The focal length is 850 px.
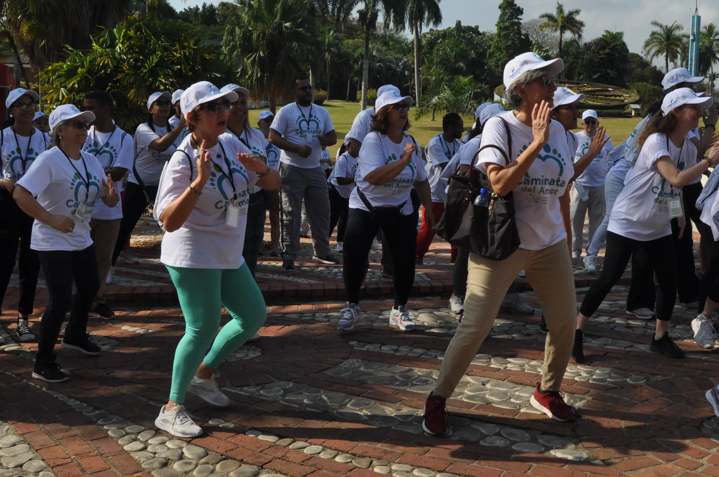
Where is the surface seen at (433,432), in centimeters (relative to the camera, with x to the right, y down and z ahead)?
(39, 101, 450)

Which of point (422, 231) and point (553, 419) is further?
point (422, 231)

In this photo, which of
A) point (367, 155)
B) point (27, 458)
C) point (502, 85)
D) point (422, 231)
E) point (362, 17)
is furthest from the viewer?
point (362, 17)

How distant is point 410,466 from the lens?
164 inches

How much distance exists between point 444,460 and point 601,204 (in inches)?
255

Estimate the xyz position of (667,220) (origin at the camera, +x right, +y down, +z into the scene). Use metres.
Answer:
(2.10, -0.12, 5.82)

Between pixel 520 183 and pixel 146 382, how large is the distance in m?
2.72

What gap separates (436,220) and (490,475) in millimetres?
5091

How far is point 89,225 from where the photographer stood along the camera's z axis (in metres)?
6.14

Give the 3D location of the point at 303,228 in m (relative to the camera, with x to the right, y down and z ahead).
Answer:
(-0.83, -0.16, 12.65)

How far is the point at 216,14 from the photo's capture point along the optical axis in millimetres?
78785

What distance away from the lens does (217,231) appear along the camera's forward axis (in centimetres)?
448

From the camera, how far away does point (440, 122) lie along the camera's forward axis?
189ft

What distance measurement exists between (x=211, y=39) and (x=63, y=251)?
52484 millimetres

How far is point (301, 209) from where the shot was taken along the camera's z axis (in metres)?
10.2

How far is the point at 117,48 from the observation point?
16159mm

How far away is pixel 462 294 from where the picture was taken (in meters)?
7.21

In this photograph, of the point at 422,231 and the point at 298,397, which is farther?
the point at 422,231

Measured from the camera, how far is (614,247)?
5.90 m

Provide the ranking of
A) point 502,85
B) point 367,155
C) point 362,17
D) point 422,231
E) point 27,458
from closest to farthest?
point 27,458 → point 502,85 → point 367,155 → point 422,231 → point 362,17

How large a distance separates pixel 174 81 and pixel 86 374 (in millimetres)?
10859

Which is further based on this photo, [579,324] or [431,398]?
[579,324]

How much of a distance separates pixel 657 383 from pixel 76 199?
3869 millimetres
